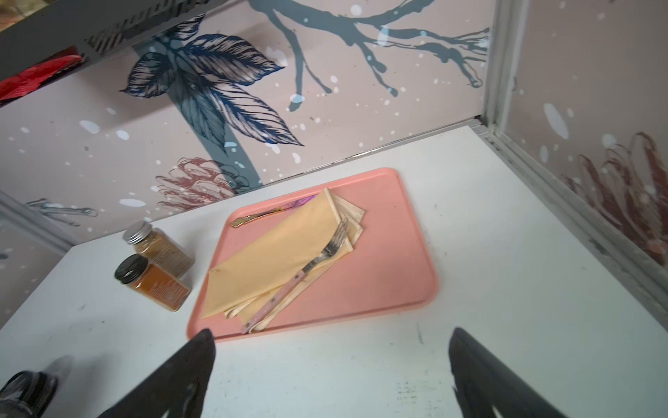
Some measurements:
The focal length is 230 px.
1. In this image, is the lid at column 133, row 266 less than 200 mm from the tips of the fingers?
no
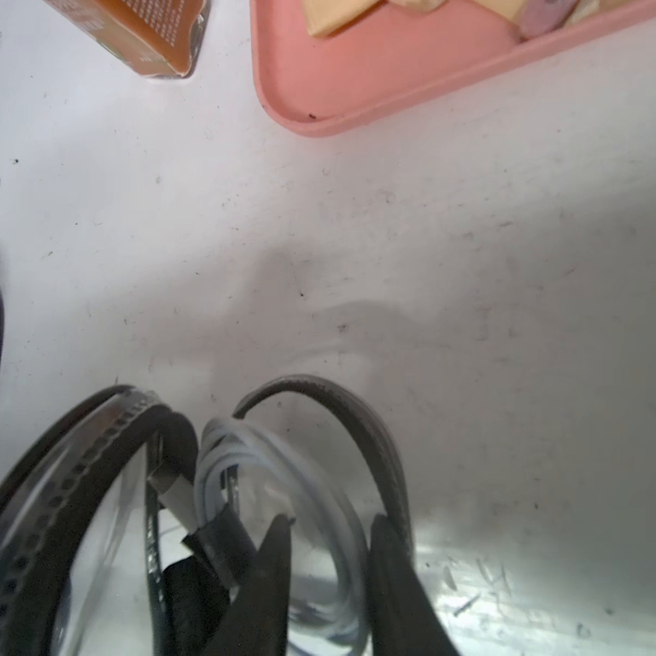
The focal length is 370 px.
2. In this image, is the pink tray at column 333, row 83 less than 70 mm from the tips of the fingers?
no
